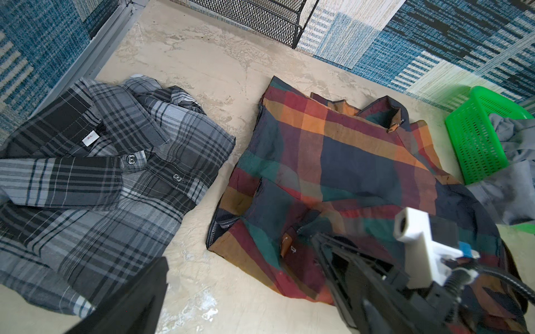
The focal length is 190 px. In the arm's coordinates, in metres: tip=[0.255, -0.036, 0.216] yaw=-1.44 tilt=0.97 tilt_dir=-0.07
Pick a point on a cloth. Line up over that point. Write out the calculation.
Cloth: at (97, 202)
Going straight down, the gripper lands at: (215, 266)
Gap right in the image ≈ -0.153 m
Gap up in the image ≈ 0.067 m
Image right, in the arm's axes = (cos(yaw), sin(yaw)) = (cos(-1.44), sin(-1.44)) = (0.130, -0.991)
Image up, in the arm's axes = (-sin(yaw), cos(yaw)) = (0.991, 0.130)
Move = gap right × image right + gap up × image up = -0.153 × (0.130, -0.991) + 0.067 × (0.991, 0.130) = (0.047, 0.160) m
Goal = tip + move = (0.255, -0.036) + (0.047, 0.160) = (0.302, 0.124) m
Length of the move = √(0.047² + 0.160²) = 0.167 m
Lined up already (within 0.02 m)? 0.167 ≥ 0.02, so no
